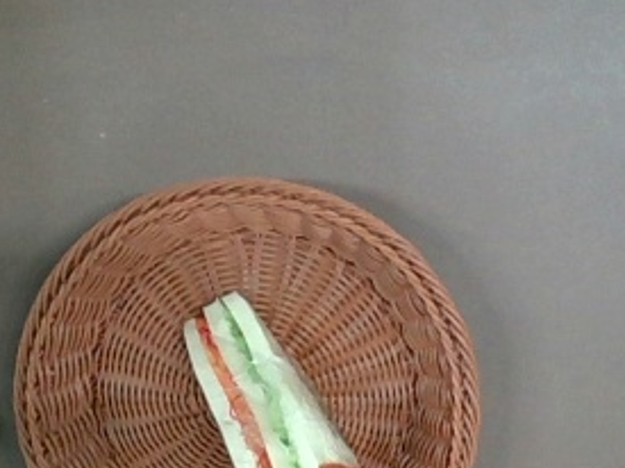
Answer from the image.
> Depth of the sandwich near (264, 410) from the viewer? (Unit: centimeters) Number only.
50.5
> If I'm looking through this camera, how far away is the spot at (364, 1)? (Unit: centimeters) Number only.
56.8
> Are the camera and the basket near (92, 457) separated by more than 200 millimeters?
Yes.
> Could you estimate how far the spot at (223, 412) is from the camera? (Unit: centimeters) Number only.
51.6
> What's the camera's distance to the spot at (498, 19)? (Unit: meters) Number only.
0.566
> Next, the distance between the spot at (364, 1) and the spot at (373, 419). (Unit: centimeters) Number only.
27.0
